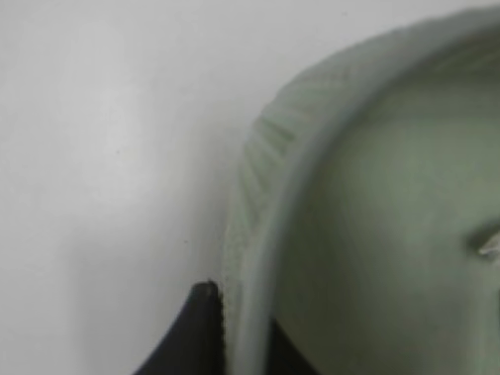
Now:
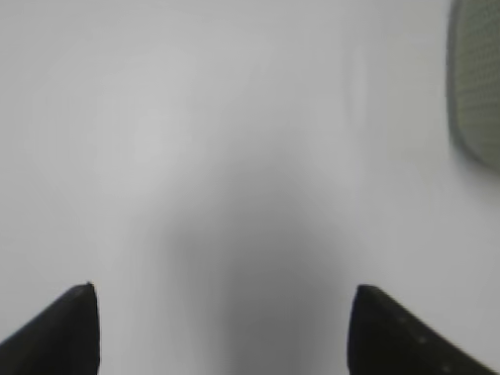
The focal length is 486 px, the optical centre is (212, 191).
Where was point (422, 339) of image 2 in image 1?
on the gripper
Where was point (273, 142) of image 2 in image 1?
[64, 237]
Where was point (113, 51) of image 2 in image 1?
out of view
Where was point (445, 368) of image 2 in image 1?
on the gripper
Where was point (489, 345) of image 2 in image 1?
out of view
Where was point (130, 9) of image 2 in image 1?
out of view
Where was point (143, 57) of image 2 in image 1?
out of view
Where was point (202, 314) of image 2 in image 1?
out of view
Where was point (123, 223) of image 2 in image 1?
out of view
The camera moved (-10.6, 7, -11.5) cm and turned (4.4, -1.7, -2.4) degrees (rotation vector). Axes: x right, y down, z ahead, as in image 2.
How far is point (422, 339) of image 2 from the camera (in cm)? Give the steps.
In image 1: it moves with the camera, so can't triangulate
Estimated depth ≈ 9.1 cm
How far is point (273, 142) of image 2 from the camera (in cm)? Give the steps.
In image 1: (64, 237)
Lens distortion: small
Without the rotation = (64, 237) rotated by (-4.4, 1.7, 2.4) degrees = (76, 268)
Shift in x = 76 − 273 = -197 px
Pixels from centre = 76 − 212 = -136 px
Depth = (focal length × move right − pixels from centre × move ahead) ÷ shift = (486 × (-10.6) − (-136) × (-11.5)) ÷ (-197) = (-5151.6 − 1564) ÷ (-197) = -6715.6 ÷ (-197) = 34.1 cm
